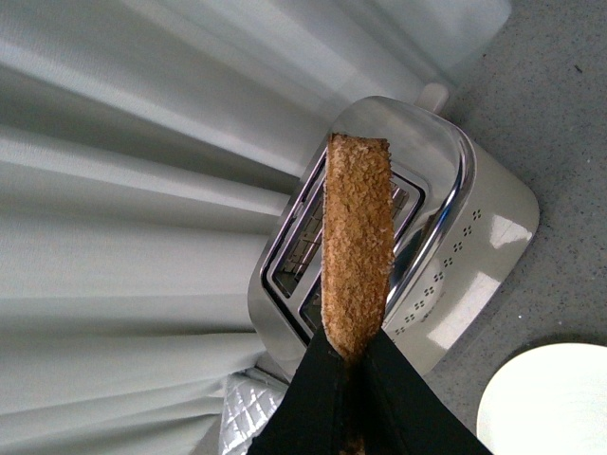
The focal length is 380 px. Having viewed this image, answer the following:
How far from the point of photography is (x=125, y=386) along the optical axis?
497mm

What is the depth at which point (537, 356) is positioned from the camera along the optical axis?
0.341 metres

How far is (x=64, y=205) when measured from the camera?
354mm

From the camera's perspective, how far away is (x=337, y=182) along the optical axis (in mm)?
84

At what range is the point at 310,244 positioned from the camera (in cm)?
36.6

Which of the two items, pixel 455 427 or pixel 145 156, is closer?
pixel 455 427

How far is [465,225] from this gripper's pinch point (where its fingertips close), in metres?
0.201

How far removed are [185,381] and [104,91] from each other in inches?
16.79

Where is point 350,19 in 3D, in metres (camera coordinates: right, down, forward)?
(0.047, -0.218, 0.384)

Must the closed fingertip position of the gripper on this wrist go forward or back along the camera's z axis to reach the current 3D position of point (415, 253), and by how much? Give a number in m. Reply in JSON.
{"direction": "forward", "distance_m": 0.163}

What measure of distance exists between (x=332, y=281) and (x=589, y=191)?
376 mm

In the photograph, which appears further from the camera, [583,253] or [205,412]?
[205,412]

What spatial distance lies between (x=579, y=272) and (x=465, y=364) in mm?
144

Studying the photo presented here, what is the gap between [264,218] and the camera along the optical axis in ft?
1.591

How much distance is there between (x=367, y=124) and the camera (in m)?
0.318

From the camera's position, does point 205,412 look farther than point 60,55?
Yes

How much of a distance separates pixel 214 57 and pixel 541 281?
1.280 ft

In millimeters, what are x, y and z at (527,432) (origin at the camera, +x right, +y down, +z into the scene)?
(208, 187, 347)

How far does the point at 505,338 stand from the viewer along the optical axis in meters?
0.378

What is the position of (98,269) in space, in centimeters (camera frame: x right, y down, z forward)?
(-20.7, 3.8, 37.6)

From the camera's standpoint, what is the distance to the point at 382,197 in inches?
3.28

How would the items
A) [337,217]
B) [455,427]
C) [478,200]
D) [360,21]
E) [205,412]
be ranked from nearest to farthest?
[455,427] < [337,217] < [478,200] < [360,21] < [205,412]

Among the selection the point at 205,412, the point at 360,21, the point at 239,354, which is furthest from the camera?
the point at 205,412

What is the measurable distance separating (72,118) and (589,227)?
0.476m

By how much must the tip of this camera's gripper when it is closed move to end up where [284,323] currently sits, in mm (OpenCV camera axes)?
(-26, 62, 245)

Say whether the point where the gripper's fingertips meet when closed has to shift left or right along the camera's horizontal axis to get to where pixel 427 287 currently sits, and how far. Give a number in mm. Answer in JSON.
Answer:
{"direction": "right", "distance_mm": 85}

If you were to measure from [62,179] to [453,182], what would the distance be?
33.3 cm
